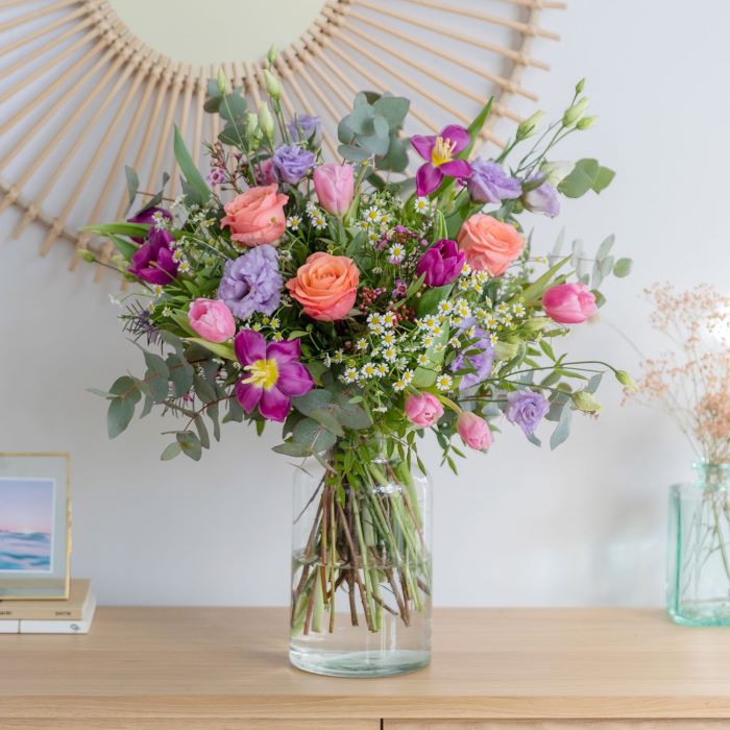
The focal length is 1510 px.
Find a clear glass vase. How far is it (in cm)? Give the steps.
Position in the image: (360, 568)
Edges: (360, 675), (362, 464)
Size in the image = √((362 - 360)² + (675 - 464)²) = 211 px
True size ≈ 19.7 cm
Depth = focal length × true size / size in the image = 1510 × 19.7 / 211 = 141.0 cm
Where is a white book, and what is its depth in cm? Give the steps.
Position in the image: (62, 624)
Edges: (19, 632), (93, 615)
Size in the image = √((93 - 19)² + (632 - 615)²) = 76 px
True size ≈ 7.6 cm
Depth = focal length × true size / size in the image = 1510 × 7.6 / 76 = 151.0 cm
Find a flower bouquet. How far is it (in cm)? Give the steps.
Position in the image: (360, 330)
Edges: (351, 672), (364, 92)
Size in the image = √((364 - 351)² + (672 - 92)²) = 580 px
True size ≈ 52.3 cm
Depth = focal length × true size / size in the image = 1510 × 52.3 / 580 = 136.2 cm
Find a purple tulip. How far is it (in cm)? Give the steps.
Position in the image: (269, 374)
Edges: (252, 330), (285, 419)
Size in the image = √((285 - 252)² + (419 - 330)²) = 95 px
True size ≈ 8.0 cm
Depth = focal length × true size / size in the image = 1510 × 8.0 / 95 = 127.2 cm
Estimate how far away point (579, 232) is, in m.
1.70
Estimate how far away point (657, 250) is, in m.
1.71
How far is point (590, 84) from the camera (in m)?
1.70
